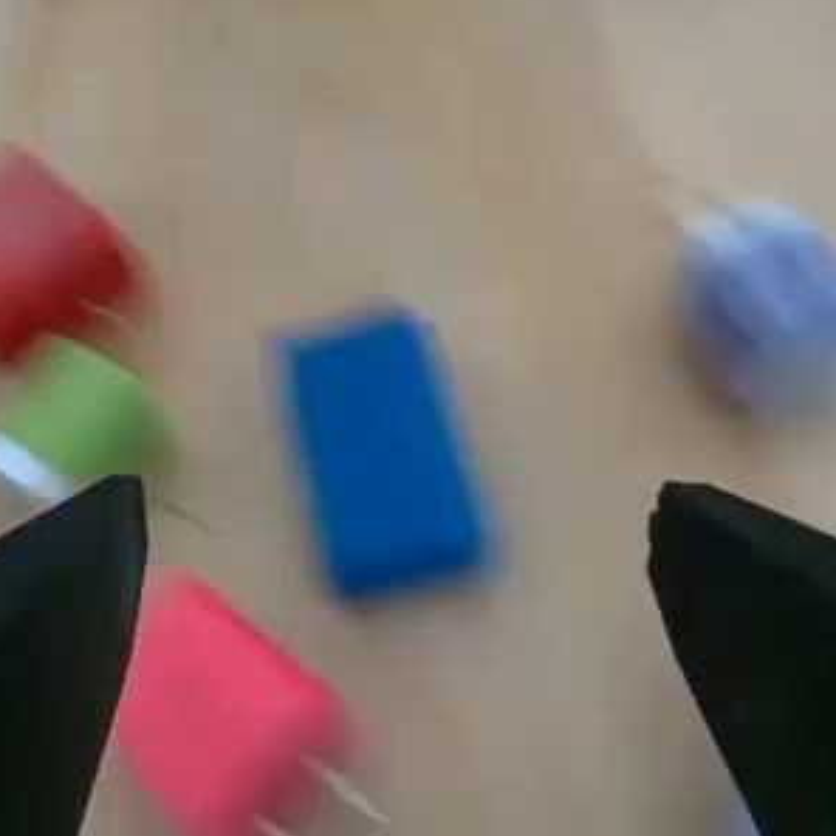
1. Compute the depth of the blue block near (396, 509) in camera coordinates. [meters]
about 0.184 meters
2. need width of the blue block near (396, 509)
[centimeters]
about 3.2 centimeters
